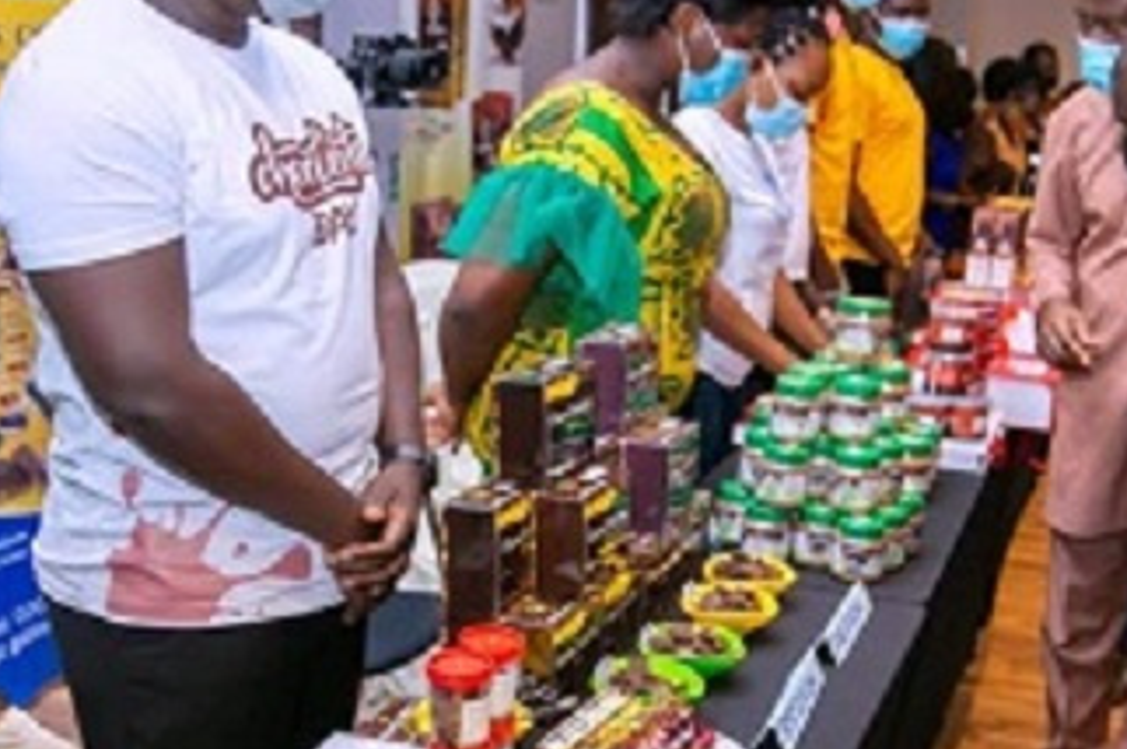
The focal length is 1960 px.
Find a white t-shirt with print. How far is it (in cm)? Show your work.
Location: (250, 278)
Opposite edges: (166, 19), (215, 621)
Size in pixels = √((215 − 166)² + (621 − 19)²) = 604 px
True size ≈ 63.6 cm
Depth = focal length × true size / size in pixels = 1960 × 63.6 / 604 = 206.4 cm
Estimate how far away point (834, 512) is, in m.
2.554
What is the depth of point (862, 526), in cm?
253.8
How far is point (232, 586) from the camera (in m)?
2.109
